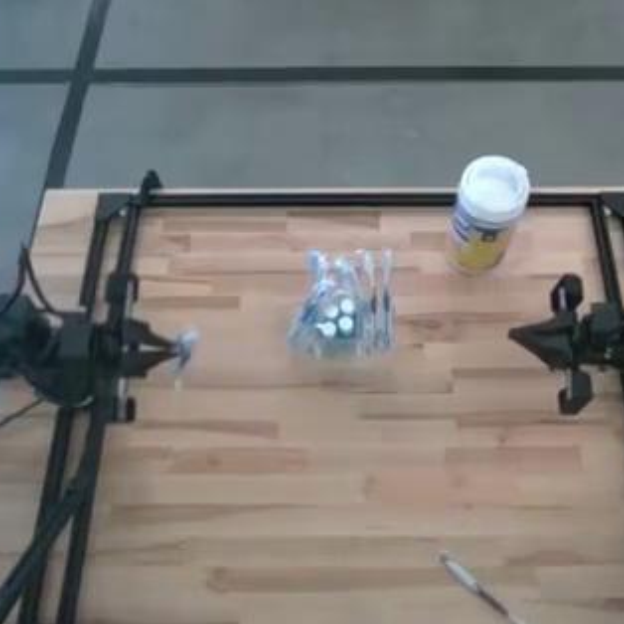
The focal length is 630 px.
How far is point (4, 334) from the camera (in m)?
0.693
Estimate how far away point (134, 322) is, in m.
0.760
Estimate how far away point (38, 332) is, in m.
0.724
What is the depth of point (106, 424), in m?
0.738
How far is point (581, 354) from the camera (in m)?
0.837
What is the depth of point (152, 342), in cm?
76.7
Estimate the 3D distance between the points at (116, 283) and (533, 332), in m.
0.542
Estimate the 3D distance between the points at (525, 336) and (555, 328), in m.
0.042
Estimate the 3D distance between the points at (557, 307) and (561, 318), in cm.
7.3
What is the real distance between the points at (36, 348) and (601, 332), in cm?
67.8
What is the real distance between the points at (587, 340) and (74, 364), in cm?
63.2
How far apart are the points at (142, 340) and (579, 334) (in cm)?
57.3
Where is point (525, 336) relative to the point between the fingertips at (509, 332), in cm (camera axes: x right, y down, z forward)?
1.9, 0.5, -0.9
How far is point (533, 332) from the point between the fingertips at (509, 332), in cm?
3.2
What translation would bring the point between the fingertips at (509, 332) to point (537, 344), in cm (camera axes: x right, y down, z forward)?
3.4, 1.5, -1.2
